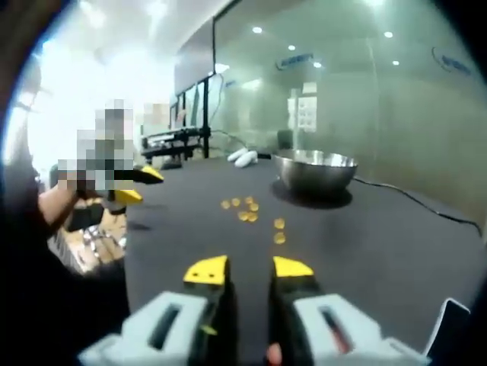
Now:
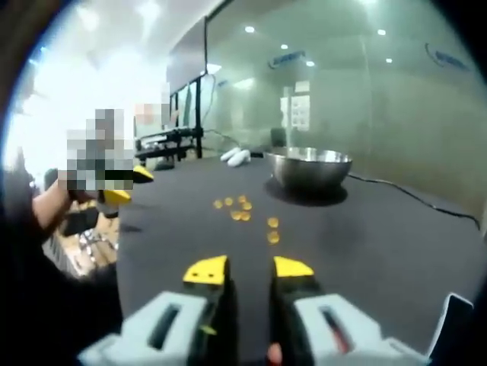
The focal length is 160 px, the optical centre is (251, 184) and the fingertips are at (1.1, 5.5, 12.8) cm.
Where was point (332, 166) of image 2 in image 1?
[337, 170]
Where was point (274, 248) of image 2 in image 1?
[279, 248]
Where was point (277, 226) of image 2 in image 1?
[283, 227]
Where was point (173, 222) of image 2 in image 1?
[181, 221]
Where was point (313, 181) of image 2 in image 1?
[319, 185]
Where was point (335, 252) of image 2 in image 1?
[337, 253]
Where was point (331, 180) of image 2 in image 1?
[336, 184]
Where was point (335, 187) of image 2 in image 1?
[340, 190]
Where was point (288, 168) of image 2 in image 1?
[294, 172]
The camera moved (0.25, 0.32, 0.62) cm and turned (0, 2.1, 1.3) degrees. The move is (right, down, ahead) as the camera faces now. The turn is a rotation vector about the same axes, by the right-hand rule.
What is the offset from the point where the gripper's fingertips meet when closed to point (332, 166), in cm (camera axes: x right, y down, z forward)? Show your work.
Same point in image 1: (337, 170)
Lens distortion: too large to triangulate
Depth by eye: about 24.5 cm
Right of the camera: about 13.7 cm
Down from the camera: about -3.0 cm
From the fingertips = (right, down, depth) - fingertips = (13.7, -3.0, 24.5) - (1.1, 5.5, 12.8) = (12.6, -8.5, 11.7) cm
Between the fingers? no
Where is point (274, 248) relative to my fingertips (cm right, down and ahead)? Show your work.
Same point in image 1: (279, 248)
Lens distortion: small
With the camera's turn undone = (279, 248) rotated by (0, -2.1, -1.3) degrees = (274, 247)
Disparity in y = 247 - 248 = -1 px, too small to triangulate
Depth by eye: about 18.7 cm
Right of the camera: about 2.9 cm
Down from the camera: about 8.0 cm
From the fingertips = (right, down, depth) - fingertips = (2.9, 8.0, 18.7) - (1.1, 5.5, 12.8) = (1.8, 2.5, 5.9) cm
Between the fingers? no
